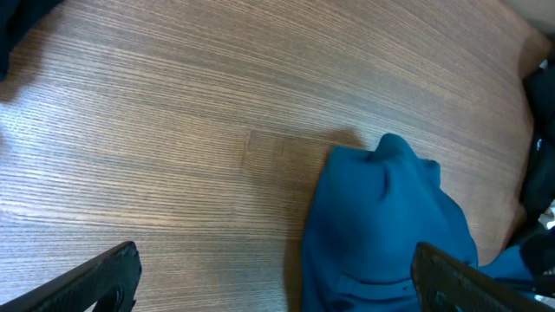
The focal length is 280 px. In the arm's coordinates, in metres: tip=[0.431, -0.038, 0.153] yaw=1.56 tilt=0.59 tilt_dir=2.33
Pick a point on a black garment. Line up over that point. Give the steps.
Black garment: at (16, 27)
Where the gripper would land: (193, 184)
Offset right in the image ~ -0.110 m
Offset up in the image ~ 0.109 m
Image right, in the arm's axes = (cos(yaw), sin(yaw)) = (cos(1.56), sin(1.56)) = (0.011, 1.000)
Image up, in the arm's axes = (-sin(yaw), cos(yaw)) = (-1.000, 0.011)
Move = offset right * image right + offset up * image up = -0.110 * (0.011, 1.000) + 0.109 * (-1.000, 0.011) = (-0.110, -0.109) m
Goal = tip + move = (0.431, -0.038) + (-0.110, -0.109) = (0.321, -0.147) m
Length of the move = sqrt((-0.110)**2 + (-0.109)**2) = 0.155 m
Already lined up (within 0.02 m)? 0.155 >= 0.02, so no
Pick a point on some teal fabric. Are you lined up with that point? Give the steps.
Teal fabric: at (382, 209)
Where the gripper would land: (193, 184)
Offset right in the image ~ 0.142 m
Offset up in the image ~ -0.017 m
Image right, in the arm's axes = (cos(yaw), sin(yaw)) = (cos(1.56), sin(1.56)) = (0.011, 1.000)
Image up, in the arm's axes = (-sin(yaw), cos(yaw)) = (-1.000, 0.011)
Move = offset right * image right + offset up * image up = 0.142 * (0.011, 1.000) + (-0.017) * (-1.000, 0.011) = (0.019, 0.142) m
Goal = tip + move = (0.431, -0.038) + (0.019, 0.142) = (0.450, 0.104) m
Length of the move = sqrt(0.019**2 + 0.142**2) = 0.143 m
Lined up (within 0.02 m)? 0.143 >= 0.02, so no
